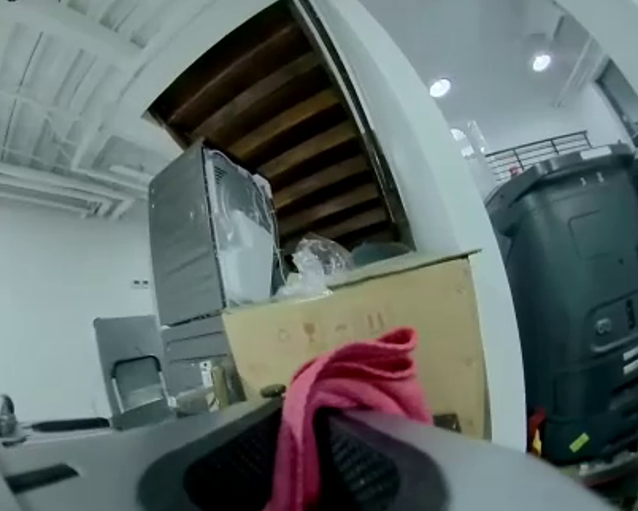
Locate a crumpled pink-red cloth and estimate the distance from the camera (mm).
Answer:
[340, 391], 94 mm

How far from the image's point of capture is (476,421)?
1.078 feet

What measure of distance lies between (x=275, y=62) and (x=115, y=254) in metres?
2.368

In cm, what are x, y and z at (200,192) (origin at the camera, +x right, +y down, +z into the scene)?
(-52.1, -29.0, 99.6)

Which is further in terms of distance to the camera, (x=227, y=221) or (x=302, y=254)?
(x=227, y=221)

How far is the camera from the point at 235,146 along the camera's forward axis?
1.785m

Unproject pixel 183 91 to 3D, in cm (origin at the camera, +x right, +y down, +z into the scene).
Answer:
(-97.0, -124.6, 147.0)

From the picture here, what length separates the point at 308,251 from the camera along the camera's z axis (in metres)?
0.636

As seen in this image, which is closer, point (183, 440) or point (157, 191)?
point (183, 440)

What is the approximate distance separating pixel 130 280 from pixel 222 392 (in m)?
2.473

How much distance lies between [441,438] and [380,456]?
2.1 centimetres

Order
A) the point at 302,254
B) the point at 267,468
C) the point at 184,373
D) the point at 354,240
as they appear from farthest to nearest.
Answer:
the point at 354,240 → the point at 184,373 → the point at 302,254 → the point at 267,468

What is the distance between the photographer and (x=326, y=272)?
595 millimetres

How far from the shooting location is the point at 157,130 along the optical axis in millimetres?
1533

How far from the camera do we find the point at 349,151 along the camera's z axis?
185.7cm

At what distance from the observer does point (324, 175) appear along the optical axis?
1.986 m

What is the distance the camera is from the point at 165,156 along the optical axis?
1805 mm

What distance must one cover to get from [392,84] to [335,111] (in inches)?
41.90
